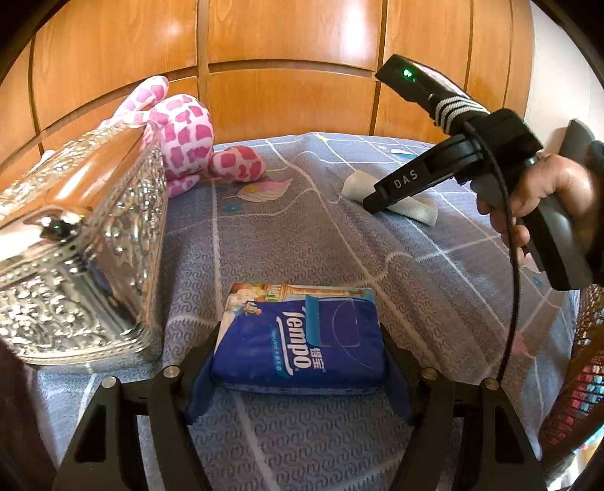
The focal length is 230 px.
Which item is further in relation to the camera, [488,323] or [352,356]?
[488,323]

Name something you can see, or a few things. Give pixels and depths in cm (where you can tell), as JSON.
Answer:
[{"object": "wooden panelled headboard", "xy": [283, 75], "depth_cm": 34.3}, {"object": "brown wicker basket", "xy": [581, 370]}, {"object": "blue Tempo tissue pack", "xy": [302, 336], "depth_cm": 9.3}, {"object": "embossed silver box", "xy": [75, 245]}, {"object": "grey-blue bed sheet", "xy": [302, 226], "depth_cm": 19.3}]

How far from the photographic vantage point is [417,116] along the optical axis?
49.3 cm

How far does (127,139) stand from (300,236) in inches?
5.69

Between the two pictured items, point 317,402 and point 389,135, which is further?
point 389,135

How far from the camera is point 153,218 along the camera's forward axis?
0.407 ft

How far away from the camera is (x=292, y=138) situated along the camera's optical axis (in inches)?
15.13

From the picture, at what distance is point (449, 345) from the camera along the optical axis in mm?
117

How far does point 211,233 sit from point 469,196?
369 millimetres

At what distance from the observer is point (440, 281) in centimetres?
15.7

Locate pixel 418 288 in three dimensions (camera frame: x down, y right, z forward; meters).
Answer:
(0.018, 0.085, 0.151)

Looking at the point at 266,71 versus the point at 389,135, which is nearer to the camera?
the point at 266,71

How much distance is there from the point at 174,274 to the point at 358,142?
15.96 inches

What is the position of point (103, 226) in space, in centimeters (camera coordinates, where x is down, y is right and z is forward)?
(-1.3, -7.1, 6.1)

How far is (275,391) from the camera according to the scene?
84 mm

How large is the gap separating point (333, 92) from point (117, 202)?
19.52 inches

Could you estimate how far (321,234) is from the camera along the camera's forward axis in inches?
7.40

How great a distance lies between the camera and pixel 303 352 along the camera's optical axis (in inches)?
3.46
